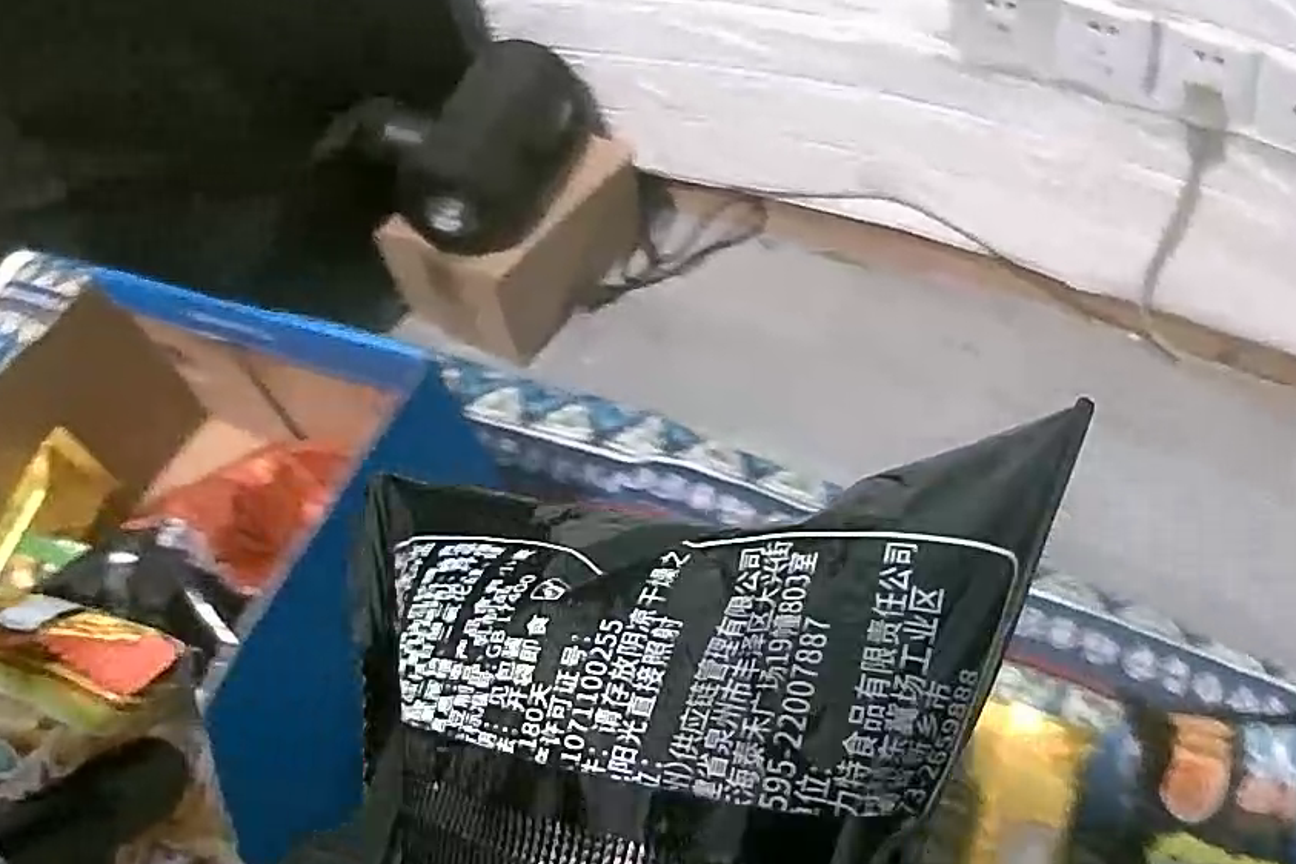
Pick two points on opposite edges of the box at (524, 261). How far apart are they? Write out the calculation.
Real size ~ 25.9 cm
Edges: (411, 307), (640, 216)
Apparent size = sqrt((640 - 411)**2 + (307 - 216)**2) = 246 px
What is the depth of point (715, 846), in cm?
7.5
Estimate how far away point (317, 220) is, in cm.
85.8
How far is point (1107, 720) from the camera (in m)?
0.29
